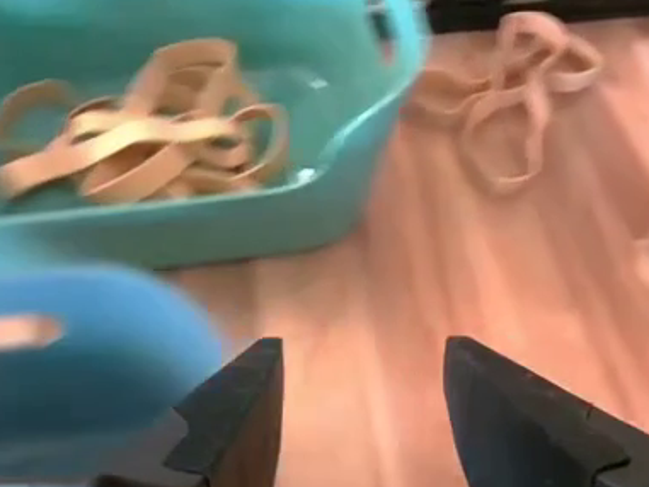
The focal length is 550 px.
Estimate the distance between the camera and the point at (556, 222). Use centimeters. 33.1 cm
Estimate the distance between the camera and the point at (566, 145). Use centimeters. 36.5 cm
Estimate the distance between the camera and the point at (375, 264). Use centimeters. 31.2 cm
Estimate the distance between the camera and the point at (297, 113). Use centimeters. 35.2 cm
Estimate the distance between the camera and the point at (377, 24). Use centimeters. 29.7 cm
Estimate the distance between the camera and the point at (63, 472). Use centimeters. 23.8 cm
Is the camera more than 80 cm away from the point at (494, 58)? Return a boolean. false
